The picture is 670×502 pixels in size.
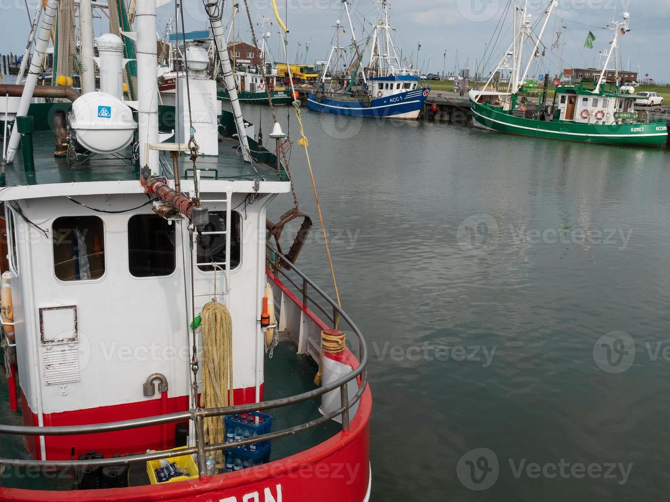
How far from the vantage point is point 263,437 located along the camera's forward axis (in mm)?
4867

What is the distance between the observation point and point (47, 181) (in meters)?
5.75

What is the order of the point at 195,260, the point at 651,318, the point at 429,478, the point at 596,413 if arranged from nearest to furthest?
1. the point at 195,260
2. the point at 429,478
3. the point at 596,413
4. the point at 651,318

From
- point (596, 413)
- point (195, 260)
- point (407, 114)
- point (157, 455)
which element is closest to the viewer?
point (157, 455)

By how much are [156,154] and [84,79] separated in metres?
4.42

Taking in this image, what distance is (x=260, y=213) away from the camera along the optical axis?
20.7 ft

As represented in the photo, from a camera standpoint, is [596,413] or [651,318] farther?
[651,318]

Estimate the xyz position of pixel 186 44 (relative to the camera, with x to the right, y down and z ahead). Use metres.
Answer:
(-1.80, -2.50, 7.07)

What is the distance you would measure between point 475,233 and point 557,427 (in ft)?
42.6

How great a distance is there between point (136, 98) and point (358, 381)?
285 inches

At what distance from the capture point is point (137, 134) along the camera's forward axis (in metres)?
7.78

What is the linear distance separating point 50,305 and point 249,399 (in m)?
2.42

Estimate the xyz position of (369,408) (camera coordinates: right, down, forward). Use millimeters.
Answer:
(380, 1739, 6445)

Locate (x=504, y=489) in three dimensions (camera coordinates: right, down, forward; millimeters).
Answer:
(2648, 3744, 9117)

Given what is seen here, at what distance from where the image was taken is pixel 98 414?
6199mm

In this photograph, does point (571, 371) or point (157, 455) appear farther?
point (571, 371)

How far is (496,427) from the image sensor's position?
34.8 feet

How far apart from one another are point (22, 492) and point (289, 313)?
5438 millimetres

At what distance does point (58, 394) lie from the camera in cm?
598

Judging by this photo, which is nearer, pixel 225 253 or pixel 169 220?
pixel 169 220

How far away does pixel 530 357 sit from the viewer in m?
13.2

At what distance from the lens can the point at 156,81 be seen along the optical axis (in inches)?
225

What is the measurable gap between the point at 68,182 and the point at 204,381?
7.73ft
